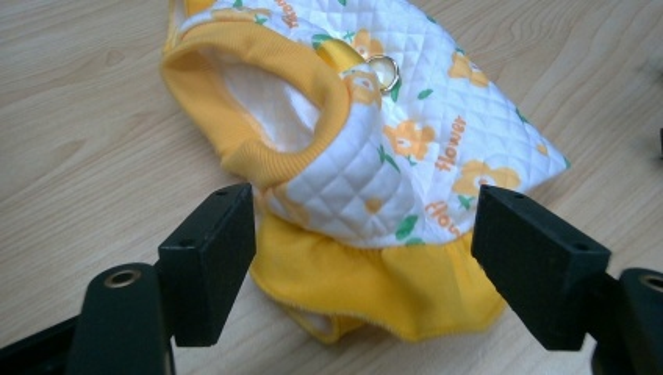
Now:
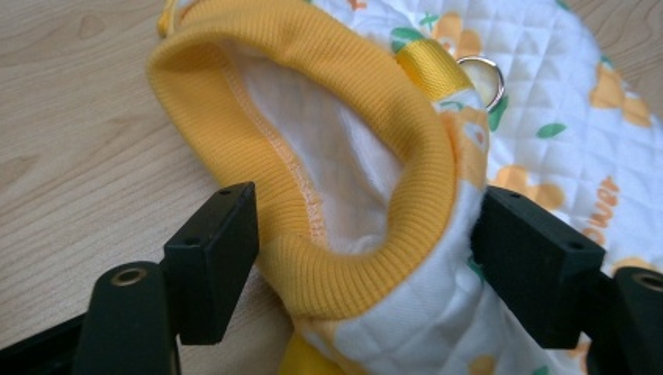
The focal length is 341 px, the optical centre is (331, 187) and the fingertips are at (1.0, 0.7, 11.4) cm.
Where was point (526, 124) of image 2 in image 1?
[411, 92]
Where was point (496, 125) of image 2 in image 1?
[396, 97]
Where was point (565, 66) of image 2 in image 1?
[432, 55]
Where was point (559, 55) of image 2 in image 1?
[428, 49]
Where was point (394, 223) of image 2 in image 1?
[316, 133]
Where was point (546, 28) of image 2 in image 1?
[421, 34]
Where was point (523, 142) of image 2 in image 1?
[411, 105]
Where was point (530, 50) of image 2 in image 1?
[413, 48]
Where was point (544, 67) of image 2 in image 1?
[421, 58]
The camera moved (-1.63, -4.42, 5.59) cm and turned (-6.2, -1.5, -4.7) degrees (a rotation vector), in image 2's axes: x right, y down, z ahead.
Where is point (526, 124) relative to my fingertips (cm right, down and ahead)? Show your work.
In image 1: (411, 92)
Lens distortion: small
With the camera's turn undone = (411, 92) rotated by (6.2, 1.5, 4.7) degrees = (433, 58)
Disparity in x = 433 − 526 = -93 px
Pixels from centre = 433 − 331 = 102 px
Depth = (focal length × move right − pixels from centre × move ahead) ÷ disparity = (341 × (-1.63) − 102 × 5.59) ÷ (-93) = (-555.83 − 570.18) ÷ (-93) = -1126.01 ÷ (-93) = 12.1 cm
Right of the camera = (x − centre x) × depth ÷ focal length = (526 − 331) × 12.1 ÷ 341 = 6.9 cm
Down from the camera = (y − centre y) × depth ÷ focal length = (124 − 187) × 12.1 ÷ 341 = -2.2 cm
From the fingertips = (right, down, depth) − fingertips = (6.9, -2.2, 12.1) − (1.0, 0.7, 11.4) = (5.9, -2.9, 0.7) cm
Between the fingers? no
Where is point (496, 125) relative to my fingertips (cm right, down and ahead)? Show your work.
In image 1: (396, 97)
Lens distortion: small
With the camera's turn undone = (396, 97) rotated by (6.2, 1.5, 4.7) degrees = (417, 62)
Disparity in x = 417 − 496 = -79 px
Pixels from centre = 417 − 331 = 86 px
Depth = (focal length × move right − pixels from centre × move ahead) ÷ disparity = (341 × (-1.63) − 86 × 5.59) ÷ (-79) = (-555.83 − 480.74) ÷ (-79) = -1036.57 ÷ (-79) = 13.1 cm
Right of the camera = (x − centre x) × depth ÷ focal length = (496 − 331) × 13.1 ÷ 341 = 6.3 cm
Down from the camera = (y − centre y) × depth ÷ focal length = (125 − 187) × 13.1 ÷ 341 = -2.4 cm
From the fingertips = (right, down, depth) − fingertips = (6.3, -2.4, 13.1) − (1.0, 0.7, 11.4) = (5.3, -3.1, 1.7) cm
Between the fingers? no
